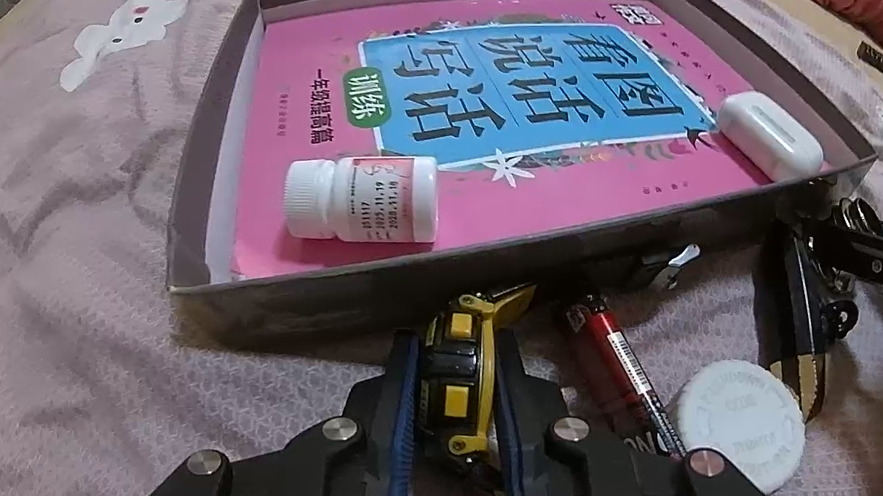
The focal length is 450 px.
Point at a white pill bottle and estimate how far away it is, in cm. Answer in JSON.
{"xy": [359, 196], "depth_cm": 12.7}
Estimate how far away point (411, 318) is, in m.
0.128
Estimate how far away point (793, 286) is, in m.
0.135
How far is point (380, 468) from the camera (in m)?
0.073
